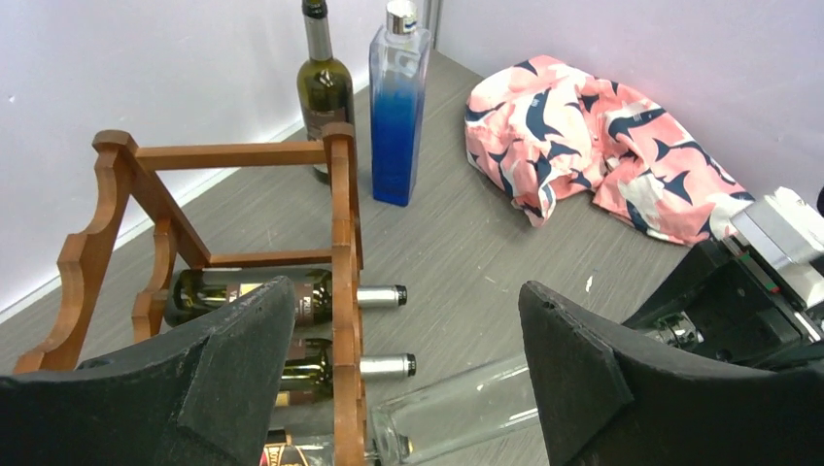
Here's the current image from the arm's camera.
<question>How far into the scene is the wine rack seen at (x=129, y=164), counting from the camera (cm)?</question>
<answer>The photo places the wine rack at a depth of 38.9 cm.</answer>
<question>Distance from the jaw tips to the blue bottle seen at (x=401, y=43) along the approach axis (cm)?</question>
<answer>The fingertips would draw even with the blue bottle after a forward move of 36.9 cm.</answer>
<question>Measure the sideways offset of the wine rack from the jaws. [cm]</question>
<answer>Compared with the fingertips, the wine rack sits off to the side by 26.1 cm to the left.</answer>
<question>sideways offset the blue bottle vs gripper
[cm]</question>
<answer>The TCP must translate sideways to align with the blue bottle, by 0.8 cm to the left.</answer>
